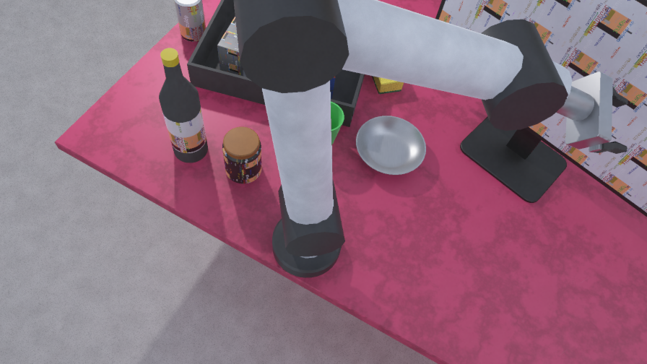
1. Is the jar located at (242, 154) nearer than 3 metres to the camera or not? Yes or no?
yes
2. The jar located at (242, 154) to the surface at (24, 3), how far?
I'd say 2.05 metres.
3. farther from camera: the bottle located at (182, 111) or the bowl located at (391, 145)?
The bowl is the more distant one.
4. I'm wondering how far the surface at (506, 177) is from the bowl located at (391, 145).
It comes to 0.28 metres.
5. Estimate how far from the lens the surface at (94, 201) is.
I'd say 2.00 metres.
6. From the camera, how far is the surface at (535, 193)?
Close to 1.20 metres.
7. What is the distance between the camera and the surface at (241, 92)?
The camera is 1.25 metres from the surface at (241, 92).
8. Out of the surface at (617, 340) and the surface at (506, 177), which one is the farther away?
My answer is the surface at (506, 177).
